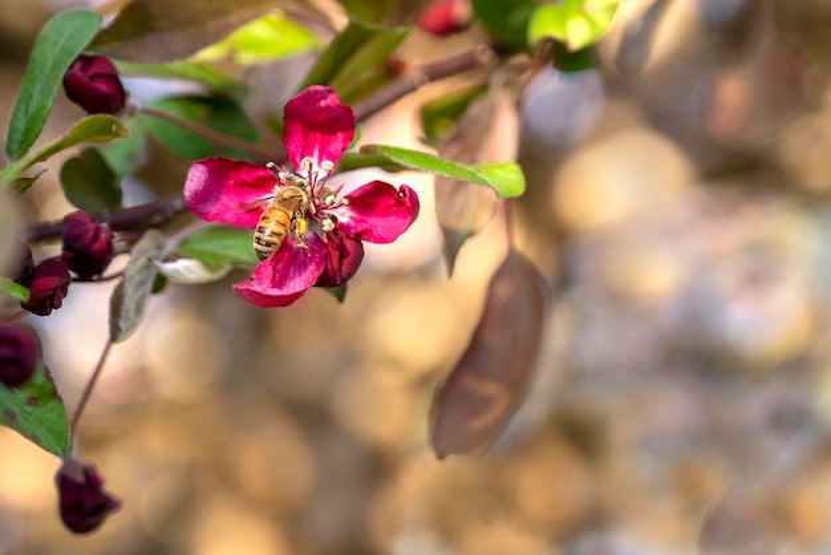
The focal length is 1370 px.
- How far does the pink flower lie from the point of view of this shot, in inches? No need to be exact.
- About 7 inches from the camera.
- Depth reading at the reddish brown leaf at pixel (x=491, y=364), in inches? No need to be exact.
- Depth: 9 inches.
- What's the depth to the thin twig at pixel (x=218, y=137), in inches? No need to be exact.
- 8 inches from the camera.
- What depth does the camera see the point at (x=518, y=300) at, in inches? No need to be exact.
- About 10 inches.
